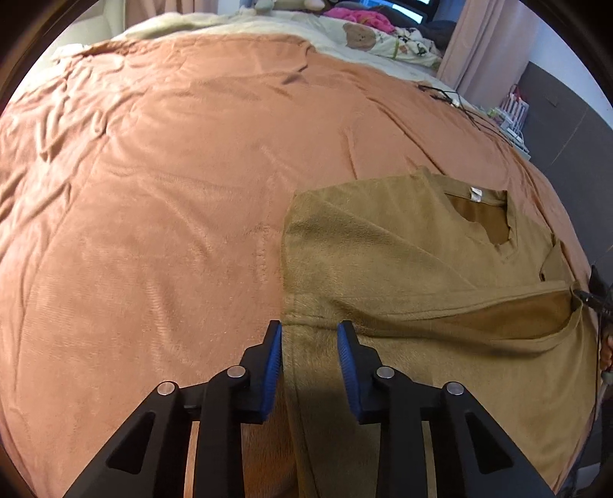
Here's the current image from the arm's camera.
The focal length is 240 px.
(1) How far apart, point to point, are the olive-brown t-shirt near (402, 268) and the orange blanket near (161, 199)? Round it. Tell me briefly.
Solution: roughly 19cm
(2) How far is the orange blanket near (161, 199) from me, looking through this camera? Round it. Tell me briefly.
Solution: Looks like 16cm.
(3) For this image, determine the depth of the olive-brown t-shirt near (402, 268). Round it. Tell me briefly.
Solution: Its depth is about 15cm.
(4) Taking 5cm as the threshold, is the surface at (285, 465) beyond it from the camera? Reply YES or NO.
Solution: YES
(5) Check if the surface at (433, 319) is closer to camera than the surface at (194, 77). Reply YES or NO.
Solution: YES
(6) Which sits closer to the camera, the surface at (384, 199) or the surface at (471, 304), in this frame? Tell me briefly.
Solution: The surface at (471, 304) is closest.
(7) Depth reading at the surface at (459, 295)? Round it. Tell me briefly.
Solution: 15cm from the camera.
